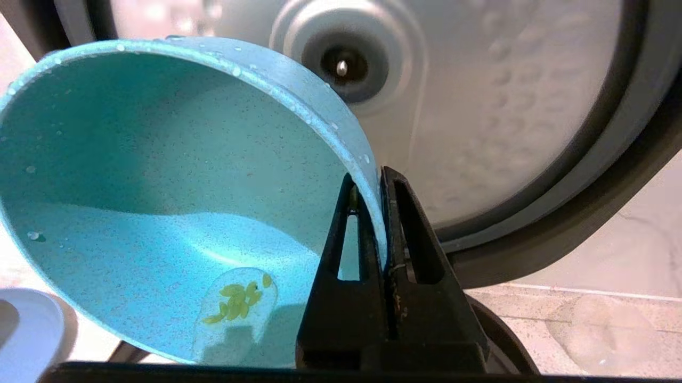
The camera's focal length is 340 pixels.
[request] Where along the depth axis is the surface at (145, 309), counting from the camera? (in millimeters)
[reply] The camera is 150 millimeters from the surface at (145, 309).
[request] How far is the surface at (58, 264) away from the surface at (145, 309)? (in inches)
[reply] ~1.5 inches
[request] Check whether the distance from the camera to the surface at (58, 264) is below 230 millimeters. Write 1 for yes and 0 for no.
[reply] 1
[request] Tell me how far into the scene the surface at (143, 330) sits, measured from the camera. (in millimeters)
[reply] Roughly 145 millimeters from the viewpoint.
